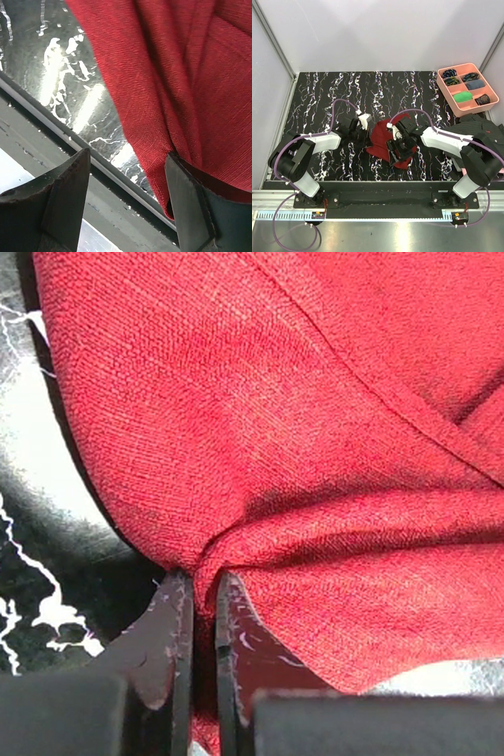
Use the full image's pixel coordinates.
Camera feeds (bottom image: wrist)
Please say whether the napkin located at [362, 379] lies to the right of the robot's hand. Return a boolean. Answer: True
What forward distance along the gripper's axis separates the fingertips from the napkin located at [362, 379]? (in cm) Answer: 5 centimeters
